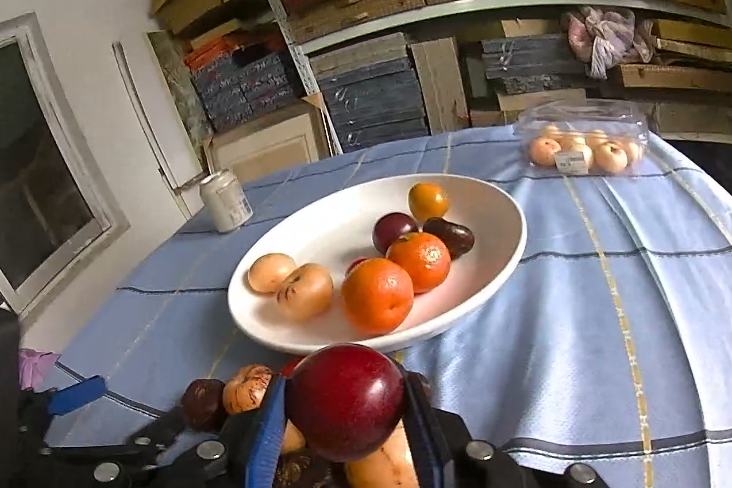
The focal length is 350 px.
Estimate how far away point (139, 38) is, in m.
1.116
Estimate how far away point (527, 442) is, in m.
0.142
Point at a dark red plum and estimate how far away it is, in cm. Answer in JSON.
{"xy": [345, 402], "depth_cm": 10.1}
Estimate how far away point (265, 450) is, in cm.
8.2
